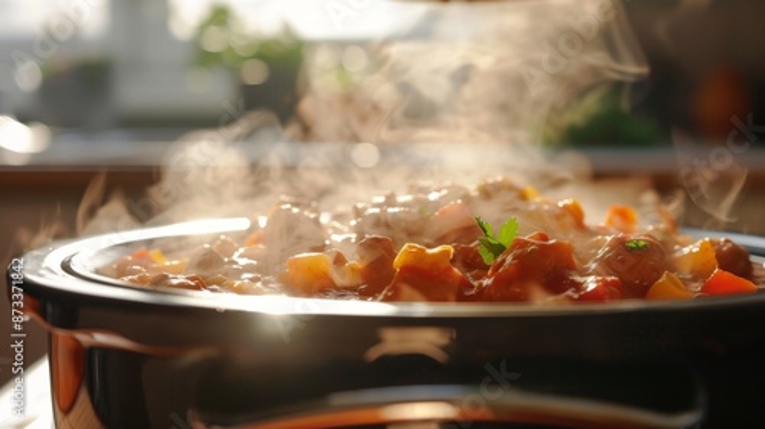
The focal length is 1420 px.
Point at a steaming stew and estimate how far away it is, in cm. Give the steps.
Location: (453, 253)
Edges: (104, 271), (747, 253)
Span in pixels = sqrt((747 - 104)^2 + (271 - 253)^2) = 643 px
Actual span: about 27.1 cm
Depth = focal length * actual span / span in pixels = 1420 * 27.1 / 643 = 59.8 cm
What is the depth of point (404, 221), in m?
0.632
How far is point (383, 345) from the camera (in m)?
0.463
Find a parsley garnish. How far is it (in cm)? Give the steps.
Location: (496, 241)
Edges: (481, 256), (514, 218)
Span in pixels = sqrt((514 - 481)^2 + (256 - 218)^2) = 50 px
Actual span: about 2.1 cm
Depth = focal length * actual span / span in pixels = 1420 * 2.1 / 50 = 59.6 cm
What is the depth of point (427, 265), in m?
0.541
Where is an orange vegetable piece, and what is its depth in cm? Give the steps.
Location: (426, 275)
Edges: (395, 275), (468, 281)
Span in pixels = sqrt((468 - 395)^2 + (281 - 275)^2) = 73 px
Actual span: about 2.8 cm
Depth = focal length * actual span / span in pixels = 1420 * 2.8 / 73 = 54.5 cm
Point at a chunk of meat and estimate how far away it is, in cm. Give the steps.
Location: (531, 270)
Edges: (481, 285), (572, 258)
Span in pixels = sqrt((572 - 481)^2 + (285 - 258)^2) = 95 px
Actual span: about 3.6 cm
Depth = focal length * actual span / span in pixels = 1420 * 3.6 / 95 = 53.8 cm
